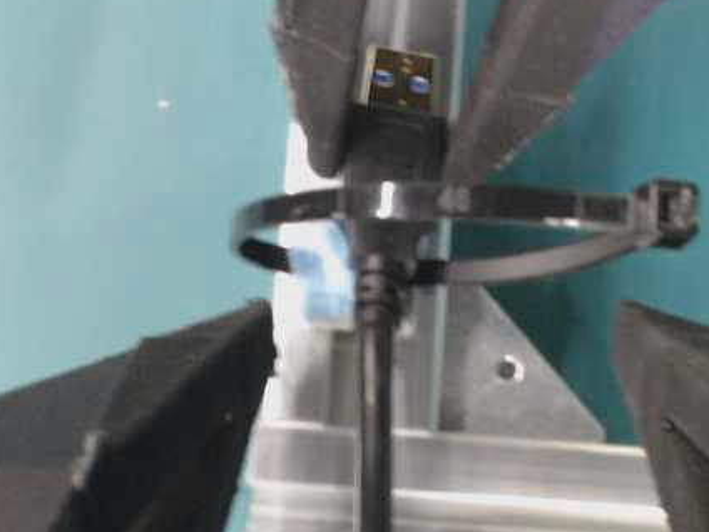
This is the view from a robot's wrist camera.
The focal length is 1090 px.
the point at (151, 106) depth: 0.226 meters
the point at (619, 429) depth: 0.208 meters
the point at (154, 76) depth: 0.228 meters
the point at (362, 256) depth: 0.165 meters
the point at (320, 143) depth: 0.157 meters
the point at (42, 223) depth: 0.220 meters
